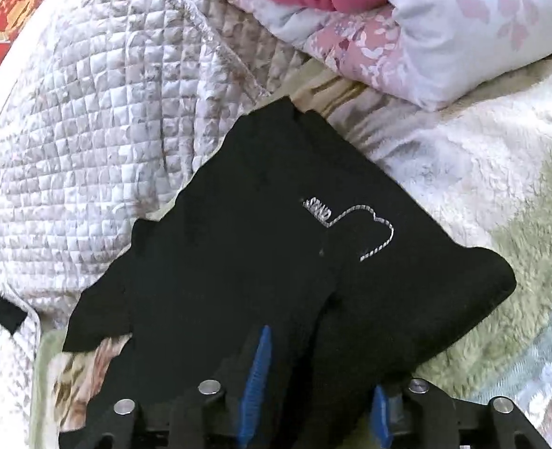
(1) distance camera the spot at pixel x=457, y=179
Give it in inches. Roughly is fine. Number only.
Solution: 5
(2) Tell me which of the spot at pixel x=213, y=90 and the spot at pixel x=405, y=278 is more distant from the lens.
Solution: spot at pixel x=213, y=90
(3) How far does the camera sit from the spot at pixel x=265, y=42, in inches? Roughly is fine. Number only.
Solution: 17
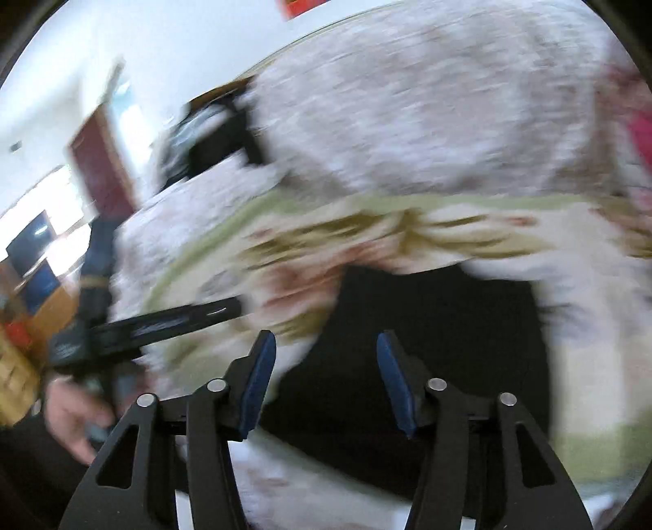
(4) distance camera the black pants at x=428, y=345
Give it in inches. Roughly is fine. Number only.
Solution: 7
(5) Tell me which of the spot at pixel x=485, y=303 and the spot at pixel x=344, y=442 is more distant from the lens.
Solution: spot at pixel x=485, y=303
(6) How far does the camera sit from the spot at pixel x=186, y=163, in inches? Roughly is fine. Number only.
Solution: 25
